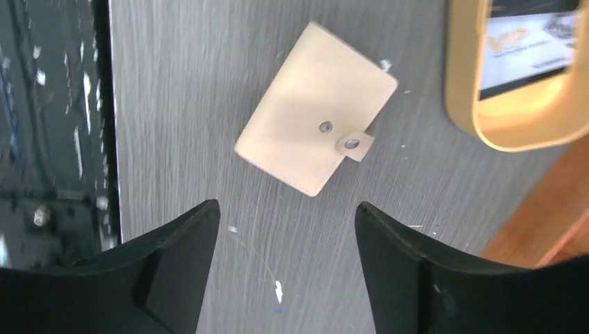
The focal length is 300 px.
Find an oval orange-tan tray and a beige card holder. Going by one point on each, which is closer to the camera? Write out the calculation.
Oval orange-tan tray: at (534, 117), depth ≈ 23.9 cm
Beige card holder: at (330, 90), depth ≈ 20.5 cm
Compare the depths: 20.5 < 23.9
Closer: beige card holder
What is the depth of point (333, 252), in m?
0.29
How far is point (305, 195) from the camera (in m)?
0.26
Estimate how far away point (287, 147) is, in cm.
22.1
